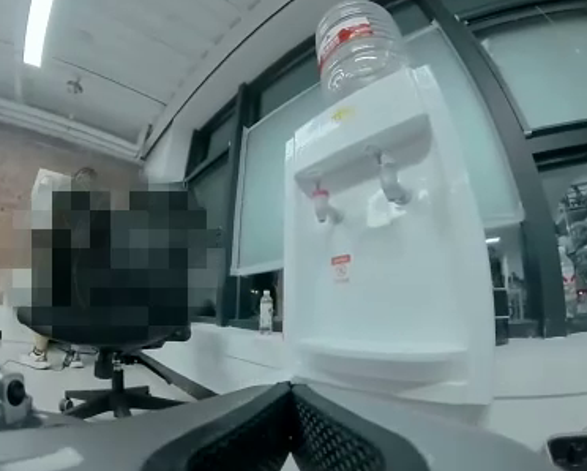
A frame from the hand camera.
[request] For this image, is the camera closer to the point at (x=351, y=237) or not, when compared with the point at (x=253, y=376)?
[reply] Yes.
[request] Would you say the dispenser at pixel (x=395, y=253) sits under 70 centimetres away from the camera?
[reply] Yes.
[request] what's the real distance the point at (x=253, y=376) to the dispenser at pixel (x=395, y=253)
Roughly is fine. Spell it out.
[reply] Eighty centimetres.
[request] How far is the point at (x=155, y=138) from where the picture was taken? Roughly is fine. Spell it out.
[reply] Two hundred seventy-six centimetres.
